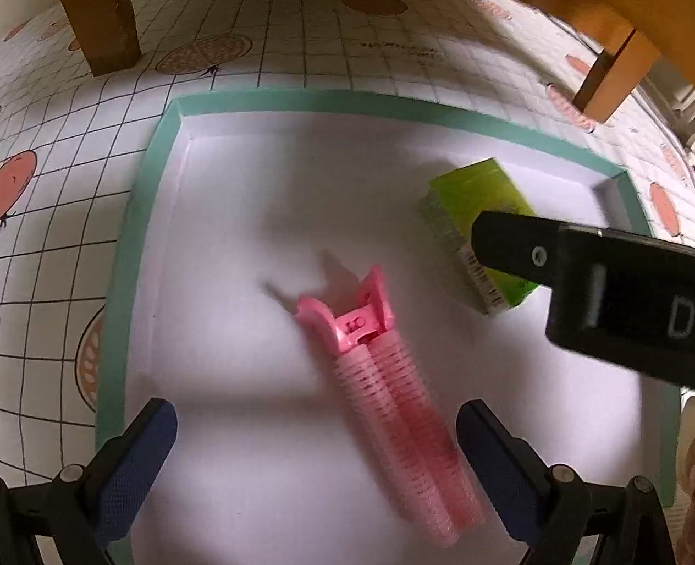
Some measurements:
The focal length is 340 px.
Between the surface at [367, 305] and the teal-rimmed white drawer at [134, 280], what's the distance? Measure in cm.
Just about 9.5 centimeters.
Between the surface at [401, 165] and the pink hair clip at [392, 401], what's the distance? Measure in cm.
Just about 12.1 centimeters.
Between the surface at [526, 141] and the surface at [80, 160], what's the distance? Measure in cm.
Just about 28.1 centimeters.
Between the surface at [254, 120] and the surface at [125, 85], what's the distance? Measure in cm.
Just about 13.2 centimeters.
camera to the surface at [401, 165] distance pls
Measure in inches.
About 6.9 inches from the camera.
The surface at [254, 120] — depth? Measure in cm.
That's 16.3 centimeters.
